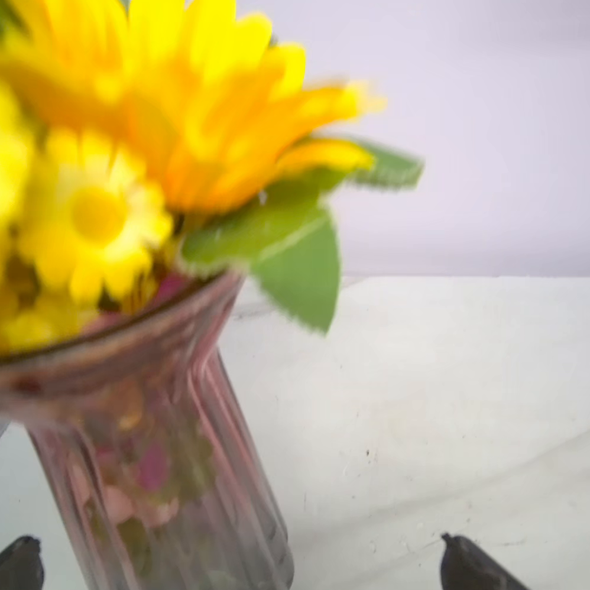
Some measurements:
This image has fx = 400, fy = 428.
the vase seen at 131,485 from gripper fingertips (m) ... 0.04
